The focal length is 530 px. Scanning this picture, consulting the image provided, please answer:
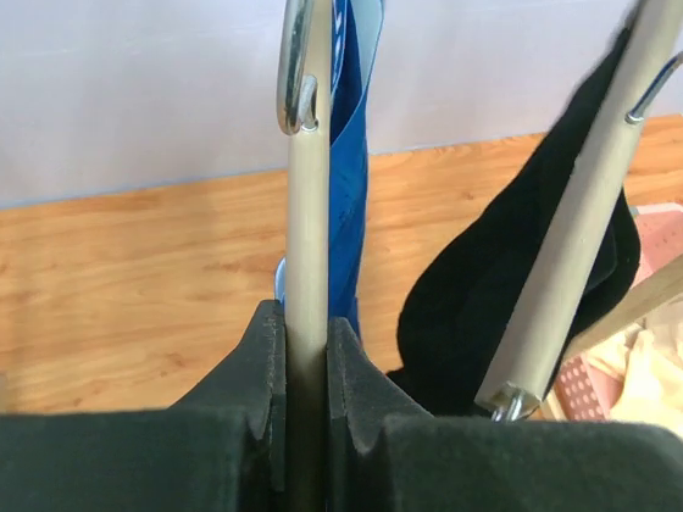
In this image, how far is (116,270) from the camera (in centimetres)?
63.2

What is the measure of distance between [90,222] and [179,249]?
0.122 metres

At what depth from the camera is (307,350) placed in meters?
0.116

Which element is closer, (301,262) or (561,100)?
(301,262)

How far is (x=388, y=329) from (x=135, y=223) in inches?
13.60

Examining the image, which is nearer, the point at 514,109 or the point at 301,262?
the point at 301,262

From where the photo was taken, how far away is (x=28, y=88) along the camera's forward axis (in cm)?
50.5

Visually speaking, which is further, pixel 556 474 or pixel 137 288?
pixel 137 288

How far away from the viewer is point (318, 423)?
0.109m

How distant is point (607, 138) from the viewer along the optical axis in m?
0.161

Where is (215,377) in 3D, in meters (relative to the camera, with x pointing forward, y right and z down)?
(0.095, -0.023, 0.022)

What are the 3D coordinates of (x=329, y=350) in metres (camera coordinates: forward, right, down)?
(0.115, -0.003, 0.021)

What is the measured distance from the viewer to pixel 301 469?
0.334 feet

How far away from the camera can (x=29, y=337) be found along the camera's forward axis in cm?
58.3

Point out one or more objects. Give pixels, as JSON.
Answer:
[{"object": "royal blue underwear", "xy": [354, 167]}, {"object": "beige hanger bar", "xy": [307, 205]}]

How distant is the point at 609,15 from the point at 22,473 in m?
0.730

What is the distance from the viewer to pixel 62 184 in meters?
0.641

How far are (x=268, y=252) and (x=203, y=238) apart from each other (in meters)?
0.086
